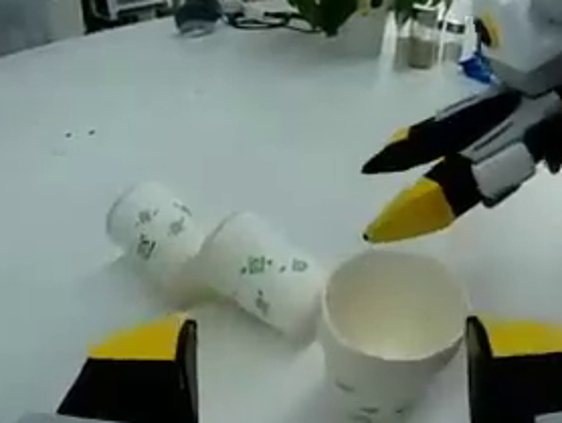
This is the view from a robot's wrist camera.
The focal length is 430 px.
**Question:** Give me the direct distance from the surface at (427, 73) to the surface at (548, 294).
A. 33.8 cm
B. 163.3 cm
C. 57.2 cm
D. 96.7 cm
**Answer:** C. 57.2 cm

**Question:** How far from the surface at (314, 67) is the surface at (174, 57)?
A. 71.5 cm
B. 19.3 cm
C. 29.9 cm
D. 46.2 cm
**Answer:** C. 29.9 cm

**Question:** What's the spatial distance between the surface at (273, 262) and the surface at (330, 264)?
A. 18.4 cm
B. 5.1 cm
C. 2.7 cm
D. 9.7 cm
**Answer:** D. 9.7 cm

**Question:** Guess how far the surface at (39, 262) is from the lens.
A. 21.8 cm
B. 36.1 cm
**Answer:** B. 36.1 cm

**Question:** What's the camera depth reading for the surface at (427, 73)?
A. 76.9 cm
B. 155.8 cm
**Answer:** A. 76.9 cm

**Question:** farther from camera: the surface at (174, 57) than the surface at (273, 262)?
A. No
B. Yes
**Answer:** B. Yes

